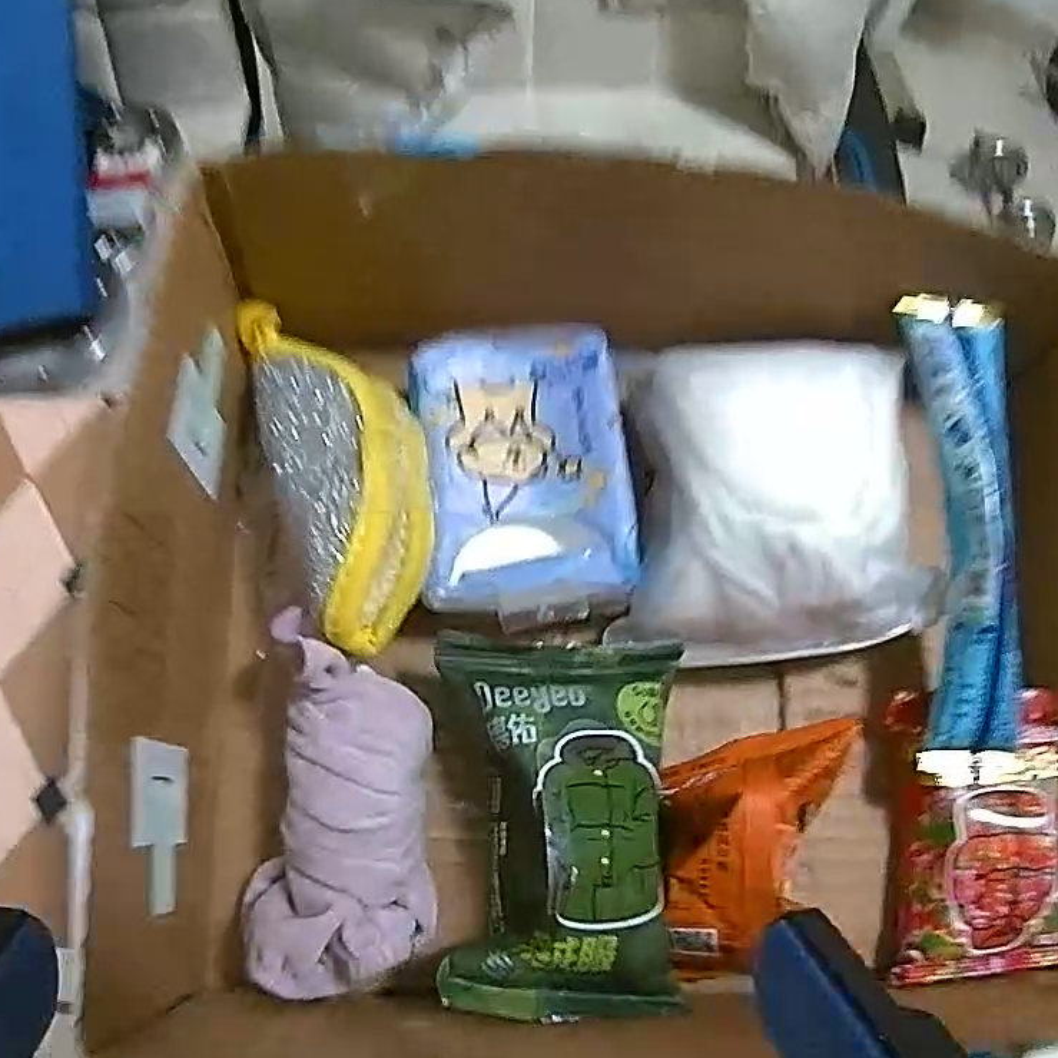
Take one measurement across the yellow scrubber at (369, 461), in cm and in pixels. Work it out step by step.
Actual size ≈ 4.8 cm
Edges: (276, 490), (425, 444)
Size in pixels = sqrt((425 - 276)^2 + (490 - 444)^2) = 156 px
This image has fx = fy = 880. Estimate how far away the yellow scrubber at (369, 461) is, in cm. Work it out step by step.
Distance from the camera = focal length * actual size / size in pixels = 880 * 4.8 / 156 = 27.1 cm
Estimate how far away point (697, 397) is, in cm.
26.5
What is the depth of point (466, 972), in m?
0.240
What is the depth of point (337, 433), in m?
0.264
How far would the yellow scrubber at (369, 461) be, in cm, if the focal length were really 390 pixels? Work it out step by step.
Distance from the camera = focal length * actual size / size in pixels = 390 * 4.8 / 156 = 12.0 cm
